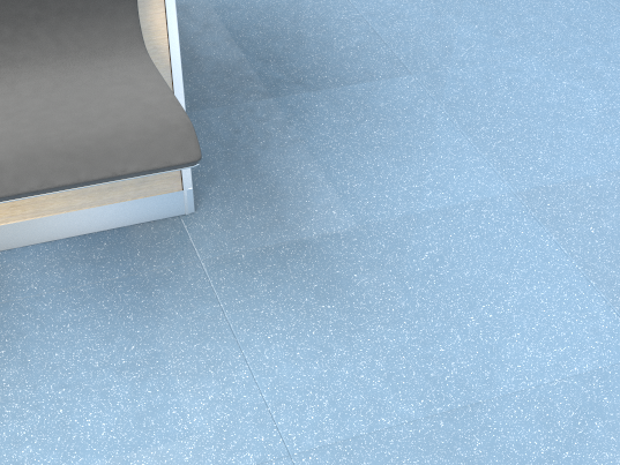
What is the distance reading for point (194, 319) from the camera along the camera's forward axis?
1948 millimetres

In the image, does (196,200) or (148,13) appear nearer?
(148,13)

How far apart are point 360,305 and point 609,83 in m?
1.09

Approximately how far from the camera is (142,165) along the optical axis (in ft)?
5.47

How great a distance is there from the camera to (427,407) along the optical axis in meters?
1.85

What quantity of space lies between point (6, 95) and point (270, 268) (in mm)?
630

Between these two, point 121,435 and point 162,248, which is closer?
point 121,435

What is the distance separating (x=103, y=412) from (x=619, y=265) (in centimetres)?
110

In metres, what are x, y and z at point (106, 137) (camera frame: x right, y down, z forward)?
(-0.34, -0.16, 1.67)

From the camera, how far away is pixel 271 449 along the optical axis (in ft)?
5.74

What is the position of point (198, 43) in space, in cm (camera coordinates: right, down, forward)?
(-30, -50, 267)

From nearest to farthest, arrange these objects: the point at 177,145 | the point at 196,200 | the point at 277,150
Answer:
the point at 177,145 → the point at 196,200 → the point at 277,150

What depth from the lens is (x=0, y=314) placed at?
1.91 metres

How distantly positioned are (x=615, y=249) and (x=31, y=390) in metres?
1.23

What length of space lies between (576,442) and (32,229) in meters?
1.10

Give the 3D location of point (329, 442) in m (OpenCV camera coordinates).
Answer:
(0.03, 0.36, 1.77)

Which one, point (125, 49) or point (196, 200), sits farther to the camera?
point (196, 200)

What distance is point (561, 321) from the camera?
2040mm

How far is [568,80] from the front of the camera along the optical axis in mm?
2687

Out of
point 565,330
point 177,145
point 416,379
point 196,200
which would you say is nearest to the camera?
point 177,145

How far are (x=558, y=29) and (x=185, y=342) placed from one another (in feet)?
5.08

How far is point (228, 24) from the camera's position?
2748 millimetres

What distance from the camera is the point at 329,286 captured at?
2.05 metres
